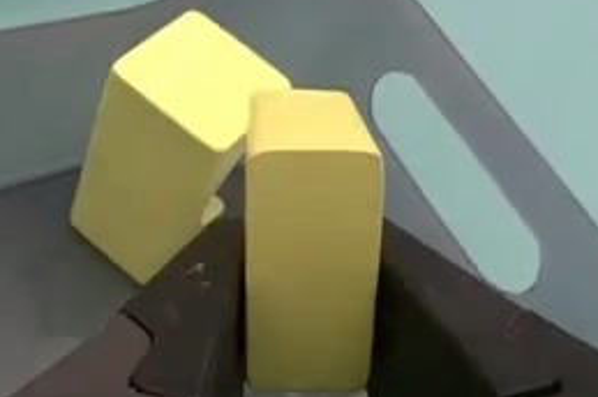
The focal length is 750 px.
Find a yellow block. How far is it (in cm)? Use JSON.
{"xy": [308, 238], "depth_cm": 8.8}
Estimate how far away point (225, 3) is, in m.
0.190
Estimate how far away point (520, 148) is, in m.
0.155
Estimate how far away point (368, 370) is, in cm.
9.1
